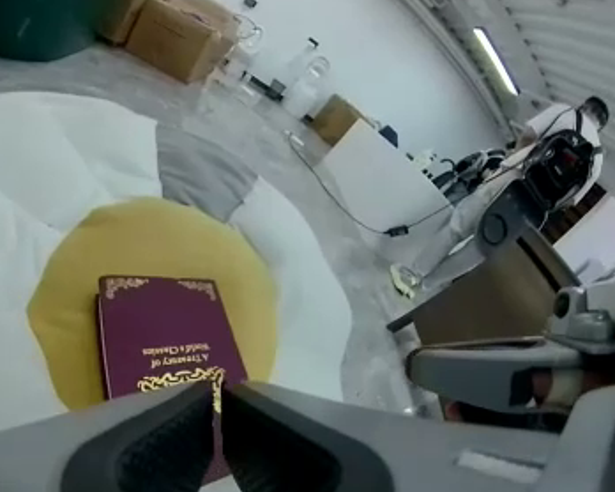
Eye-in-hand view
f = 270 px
farther of the spot at pixel (78, 69) and the spot at pixel (402, 181) ... the spot at pixel (402, 181)
farther of the spot at pixel (352, 52) and the spot at pixel (184, 154) ... the spot at pixel (352, 52)
farther of the spot at pixel (336, 384) and the spot at pixel (387, 146) ... the spot at pixel (387, 146)
the spot at pixel (239, 112) distance from lens ... 1.92 meters
the spot at pixel (239, 112) / the spot at pixel (184, 154) distance ... 1.64 meters
the spot at pixel (402, 181) → the spot at pixel (78, 69) length ... 1.96 meters
